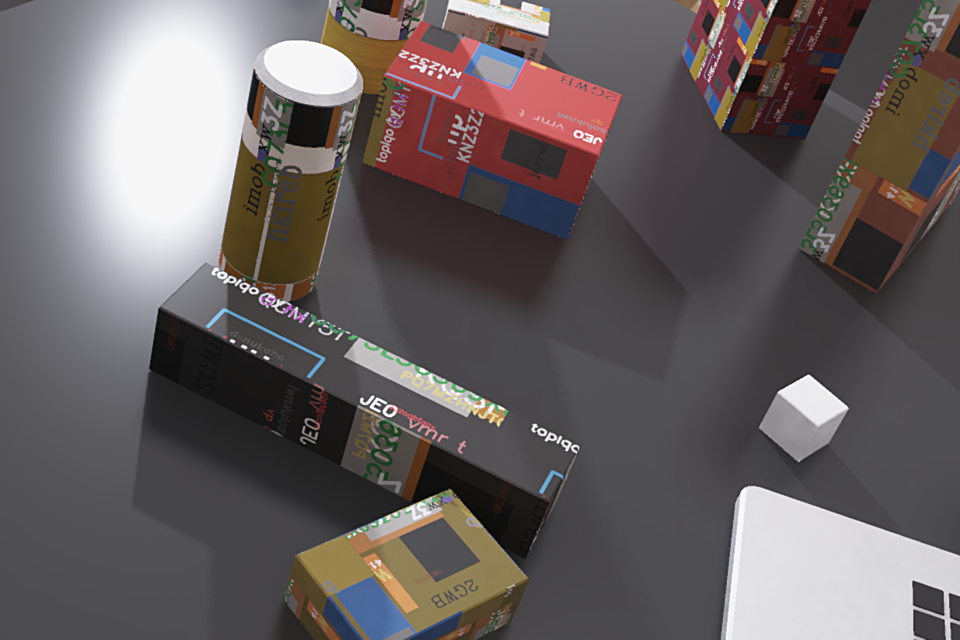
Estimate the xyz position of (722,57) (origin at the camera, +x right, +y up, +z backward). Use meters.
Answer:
(0.169, 0.183, -1.044)

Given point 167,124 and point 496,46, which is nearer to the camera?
point 167,124

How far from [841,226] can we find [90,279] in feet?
1.496

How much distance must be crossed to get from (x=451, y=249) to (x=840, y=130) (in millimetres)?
367

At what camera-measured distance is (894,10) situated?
2886 mm

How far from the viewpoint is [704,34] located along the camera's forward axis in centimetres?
107.3

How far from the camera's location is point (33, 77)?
0.886 m

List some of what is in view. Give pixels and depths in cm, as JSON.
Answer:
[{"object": "box", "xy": [501, 25], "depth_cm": 101.4}]

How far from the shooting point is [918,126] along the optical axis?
87.5 cm

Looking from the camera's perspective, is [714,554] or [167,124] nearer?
[714,554]

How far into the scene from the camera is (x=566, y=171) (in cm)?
87.1

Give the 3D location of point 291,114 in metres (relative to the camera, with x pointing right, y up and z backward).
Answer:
(-0.089, 0.097, -0.708)

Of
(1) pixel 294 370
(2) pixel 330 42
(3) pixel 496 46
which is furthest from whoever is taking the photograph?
(3) pixel 496 46

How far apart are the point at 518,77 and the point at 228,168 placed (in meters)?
0.181

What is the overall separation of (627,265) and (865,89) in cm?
184.8

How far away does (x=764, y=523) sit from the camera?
29.30 inches

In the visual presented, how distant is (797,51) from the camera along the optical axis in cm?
100.7

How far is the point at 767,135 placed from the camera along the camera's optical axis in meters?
1.052
